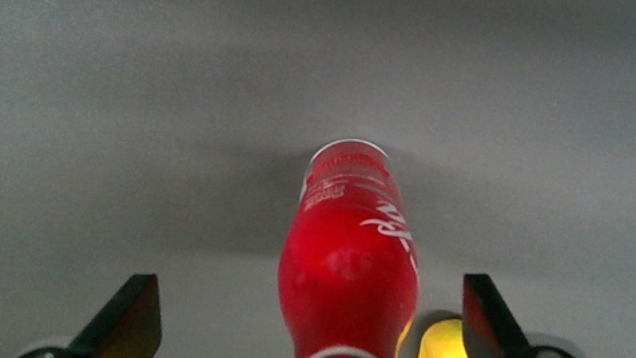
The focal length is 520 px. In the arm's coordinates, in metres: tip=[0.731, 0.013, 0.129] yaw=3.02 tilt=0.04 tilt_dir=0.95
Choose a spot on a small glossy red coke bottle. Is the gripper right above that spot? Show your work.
Small glossy red coke bottle: at (348, 267)
Going straight down, the gripper lands at: (305, 284)
Offset right in the picture ≈ 0.013 m
Offset up in the picture ≈ 0.006 m
Picture right, in the arm's axes = (cos(yaw), sin(yaw)) = (cos(3.02), sin(3.02)) = (-0.993, 0.121)
Picture up, in the arm's axes = (-sin(yaw), cos(yaw)) = (-0.121, -0.993)
Move = offset right · picture right + offset up · picture up = 0.013 · (-0.993, 0.121) + 0.006 · (-0.121, -0.993) = (-0.014, -0.004) m
Target = tip + move = (0.731, 0.013) + (-0.014, -0.004) = (0.717, 0.009) m
Distance to move = √((-0.014)² + (-0.004)²) = 0.015 m
Lined up (within 0.02 m)? 0.015 < 0.02, so yes
